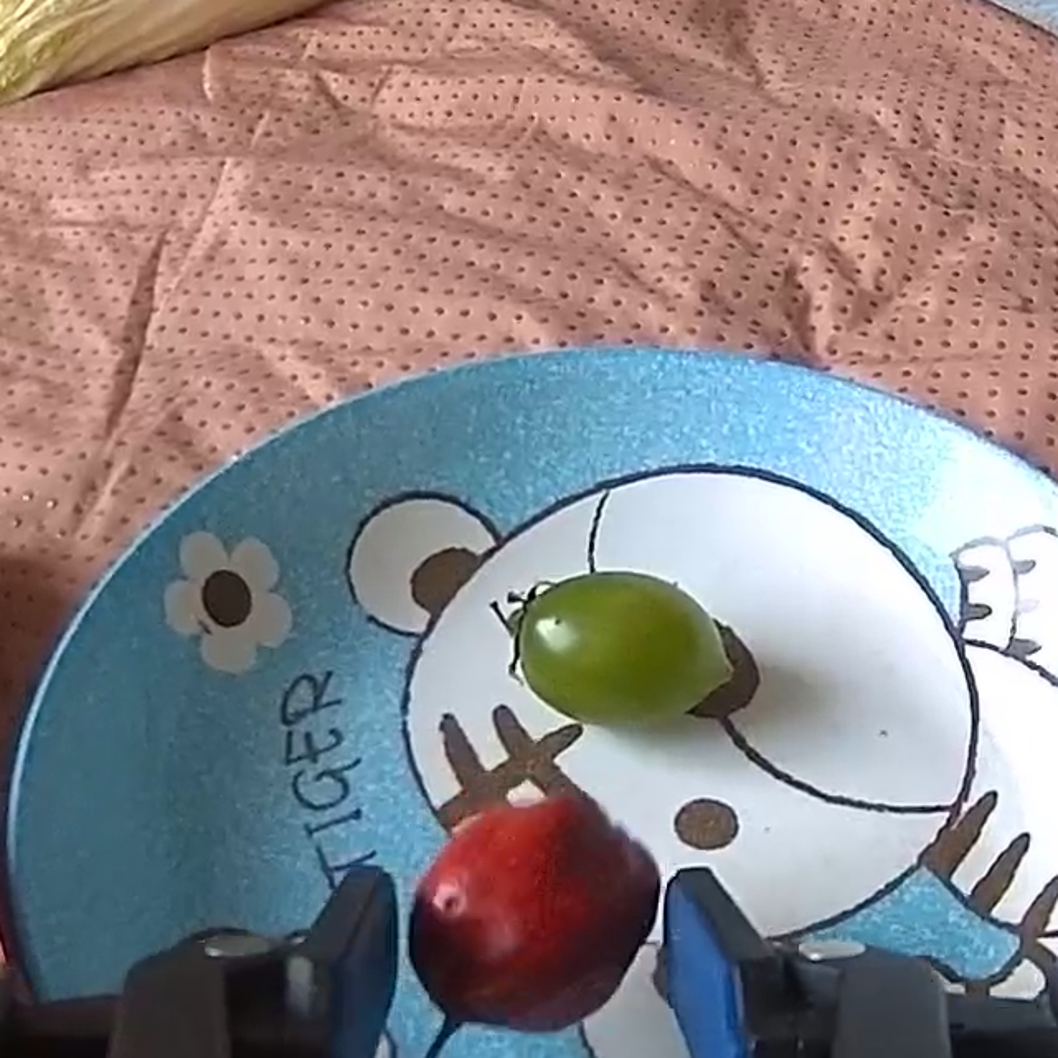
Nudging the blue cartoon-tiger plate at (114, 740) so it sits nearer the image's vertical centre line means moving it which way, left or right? right
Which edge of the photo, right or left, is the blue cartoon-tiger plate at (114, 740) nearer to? left
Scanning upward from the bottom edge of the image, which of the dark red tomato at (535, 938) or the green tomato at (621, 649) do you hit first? the dark red tomato
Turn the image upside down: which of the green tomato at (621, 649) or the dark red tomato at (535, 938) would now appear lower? the green tomato
